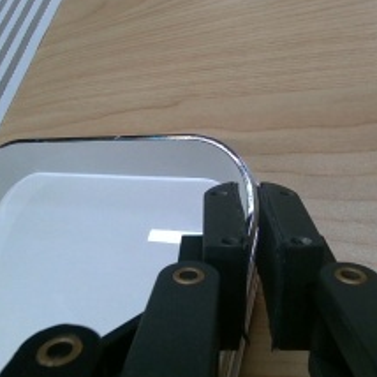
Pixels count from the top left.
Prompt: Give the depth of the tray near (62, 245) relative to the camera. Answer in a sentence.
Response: The tray near (62, 245) appears at a camera distance of 171 millimetres.

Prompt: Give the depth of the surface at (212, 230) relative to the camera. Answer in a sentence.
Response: The surface at (212, 230) appears at a camera distance of 81 millimetres.

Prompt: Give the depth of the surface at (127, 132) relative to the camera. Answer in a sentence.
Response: The surface at (127, 132) appears at a camera distance of 199 millimetres.

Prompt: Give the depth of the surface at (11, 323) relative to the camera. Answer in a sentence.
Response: The surface at (11, 323) appears at a camera distance of 165 millimetres.

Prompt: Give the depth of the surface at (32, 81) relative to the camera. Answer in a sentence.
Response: The surface at (32, 81) appears at a camera distance of 269 millimetres.

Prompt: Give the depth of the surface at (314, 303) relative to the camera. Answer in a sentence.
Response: The surface at (314, 303) appears at a camera distance of 72 millimetres.

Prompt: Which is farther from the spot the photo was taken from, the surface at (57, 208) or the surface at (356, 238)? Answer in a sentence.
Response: In this photo, of the surface at (57, 208) and the surface at (356, 238), the more distant one is the surface at (57, 208).

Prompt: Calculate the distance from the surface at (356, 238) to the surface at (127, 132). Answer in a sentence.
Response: The distance from the surface at (356, 238) to the surface at (127, 132) is 124 millimetres.

